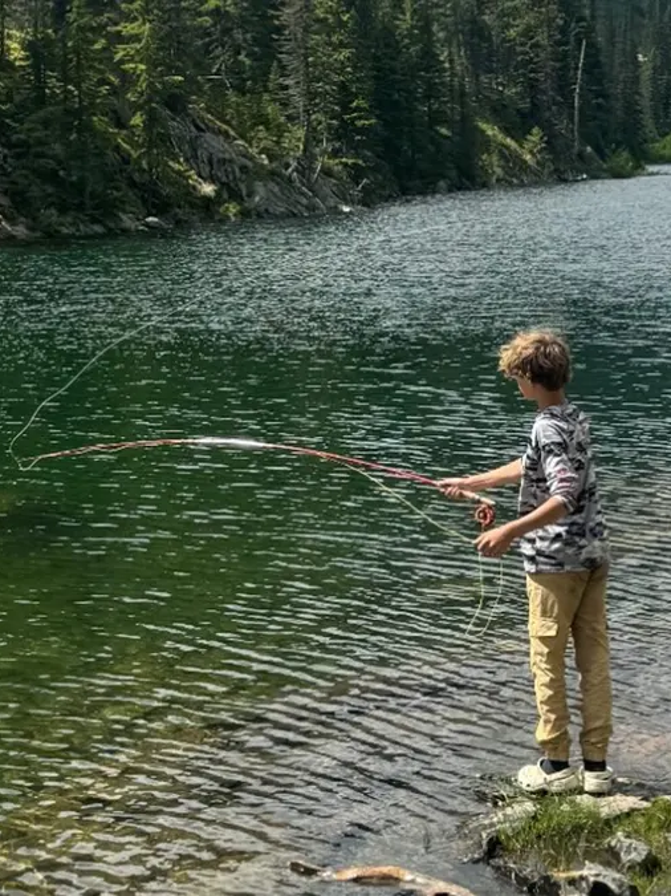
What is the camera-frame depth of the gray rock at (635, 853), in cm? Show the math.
Opposite edges: (606, 844), (659, 864)
Real size parallel to the image plane: about 40.6 cm
Apparent size = sqrt((659 - 606)^2 + (864 - 844)^2) = 57 px
Focal length: about 1350 px
Distance = focal length * real size / apparent size = 1350 * 40.6 / 57 = 961.6 cm
